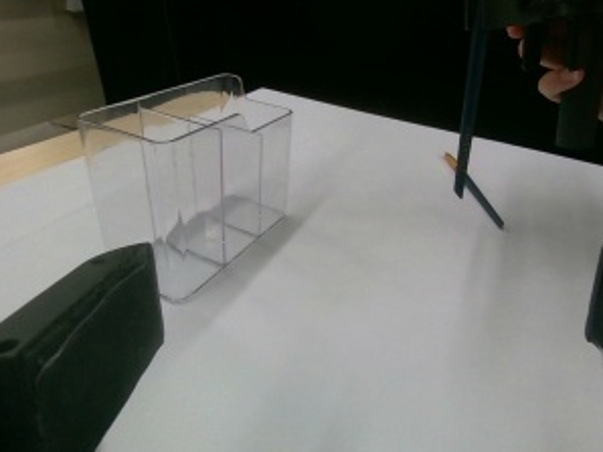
Exceeds 0.2 m in width: the organizer?
No.
Camera-to-organizer range (m)?
Depth: 0.220 m.
